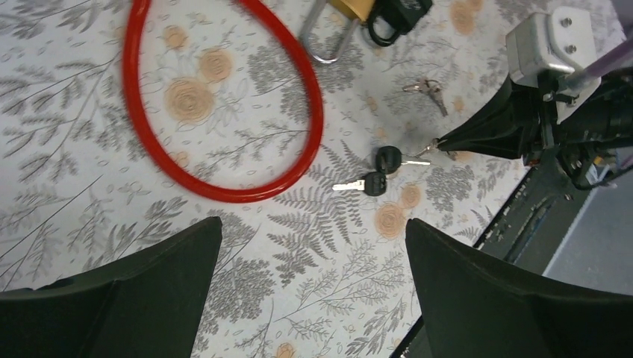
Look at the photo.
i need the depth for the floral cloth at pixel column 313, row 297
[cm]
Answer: 31.7
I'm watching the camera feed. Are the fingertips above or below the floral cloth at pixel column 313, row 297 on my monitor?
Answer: above
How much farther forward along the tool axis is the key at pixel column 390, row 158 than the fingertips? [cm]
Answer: 16.1
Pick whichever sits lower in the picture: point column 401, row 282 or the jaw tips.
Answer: point column 401, row 282
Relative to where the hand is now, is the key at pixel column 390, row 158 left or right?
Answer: right
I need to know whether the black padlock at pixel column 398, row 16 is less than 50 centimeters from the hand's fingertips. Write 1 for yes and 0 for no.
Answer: 1
